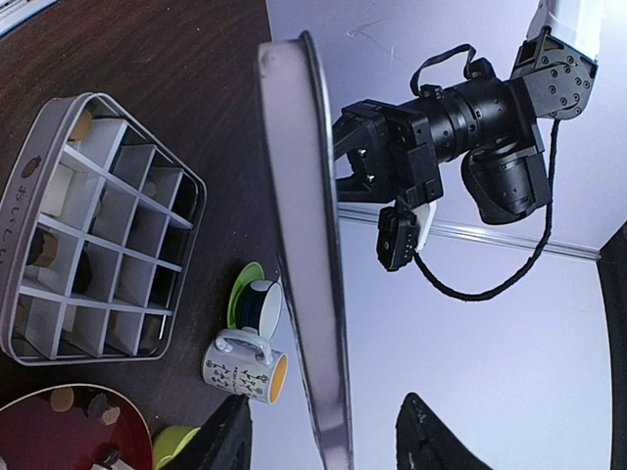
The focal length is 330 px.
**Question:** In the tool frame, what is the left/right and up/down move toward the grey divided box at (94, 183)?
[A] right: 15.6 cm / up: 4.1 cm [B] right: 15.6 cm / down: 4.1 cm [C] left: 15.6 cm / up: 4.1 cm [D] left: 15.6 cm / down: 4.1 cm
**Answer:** [C] left: 15.6 cm / up: 4.1 cm

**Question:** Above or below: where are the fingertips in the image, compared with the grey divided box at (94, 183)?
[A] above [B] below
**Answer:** [B] below

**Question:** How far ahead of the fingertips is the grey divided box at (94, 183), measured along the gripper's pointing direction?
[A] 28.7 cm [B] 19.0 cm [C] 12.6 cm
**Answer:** [C] 12.6 cm

